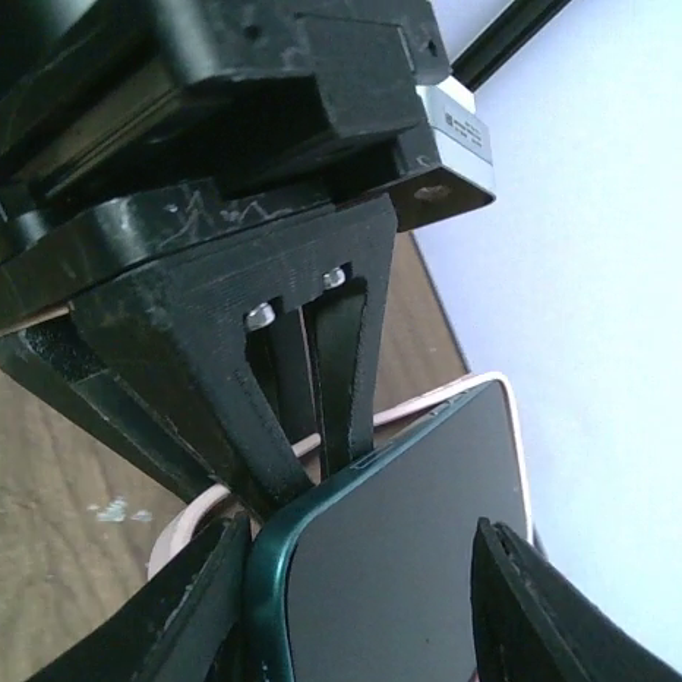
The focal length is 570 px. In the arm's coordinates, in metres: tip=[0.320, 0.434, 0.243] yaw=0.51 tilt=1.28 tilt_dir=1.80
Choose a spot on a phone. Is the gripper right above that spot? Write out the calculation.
Phone: at (359, 578)
Where the gripper would land: (350, 567)
Offset right in the image ≈ 0.004 m
Offset up in the image ≈ 0.000 m
Image right, in the arm's axes = (cos(yaw), sin(yaw)) = (cos(0.51), sin(0.51)) = (0.873, 0.488)
Image up, in the arm's axes = (-sin(yaw), cos(yaw)) = (-0.488, 0.873)
Move = offset right × image right + offset up × image up = 0.004 × (0.873, 0.488) + 0.000 × (-0.488, 0.873) = (0.003, 0.002) m
New position = tip + move = (0.320, 0.434) + (0.003, 0.002) = (0.323, 0.436) m
Length of the move = √(0.003² + 0.002²) = 0.004 m
Lined up (within 0.02 m)? 0.004 < 0.02, so yes
